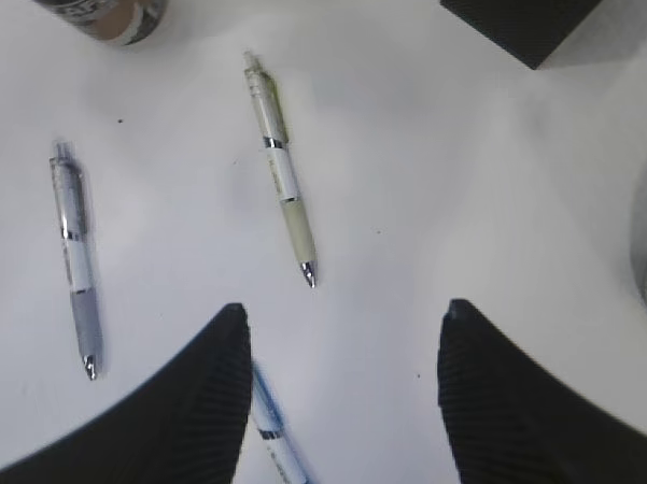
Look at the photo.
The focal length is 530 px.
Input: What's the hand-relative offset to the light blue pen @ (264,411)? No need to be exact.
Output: Should be 44 mm left, 168 mm down and 137 mm forward.
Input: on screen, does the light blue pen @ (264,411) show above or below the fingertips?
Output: In the camera image, the light blue pen @ (264,411) is below the fingertips.
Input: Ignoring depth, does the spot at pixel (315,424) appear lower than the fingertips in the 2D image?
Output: Yes.
